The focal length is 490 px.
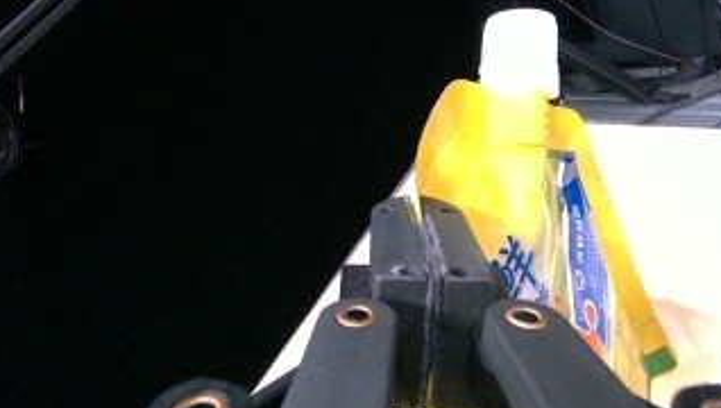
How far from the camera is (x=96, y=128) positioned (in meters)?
0.86

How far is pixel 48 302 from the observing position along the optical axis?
86.2 cm

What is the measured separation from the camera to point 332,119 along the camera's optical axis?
116.3 centimetres

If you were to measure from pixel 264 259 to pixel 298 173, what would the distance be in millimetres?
209

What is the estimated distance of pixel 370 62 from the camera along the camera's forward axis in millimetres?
1207

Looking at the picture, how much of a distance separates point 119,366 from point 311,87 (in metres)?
0.70

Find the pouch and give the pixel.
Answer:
(515, 200)

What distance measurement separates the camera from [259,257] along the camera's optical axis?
3.609 feet

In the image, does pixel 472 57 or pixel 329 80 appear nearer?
pixel 329 80

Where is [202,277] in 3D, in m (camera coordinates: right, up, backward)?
(-0.327, -0.153, -1.024)

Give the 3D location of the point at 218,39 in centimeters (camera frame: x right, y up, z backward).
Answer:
(-27.8, 32.3, -96.3)

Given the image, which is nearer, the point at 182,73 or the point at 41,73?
the point at 41,73

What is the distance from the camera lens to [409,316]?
8.0cm

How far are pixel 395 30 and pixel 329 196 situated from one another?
45.3cm

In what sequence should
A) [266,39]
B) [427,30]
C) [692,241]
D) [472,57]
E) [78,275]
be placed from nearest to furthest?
[692,241] < [78,275] < [266,39] < [427,30] < [472,57]

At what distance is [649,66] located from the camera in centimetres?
131.9

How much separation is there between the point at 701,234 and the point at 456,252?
11.69 inches

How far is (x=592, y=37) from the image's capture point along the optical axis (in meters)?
1.35
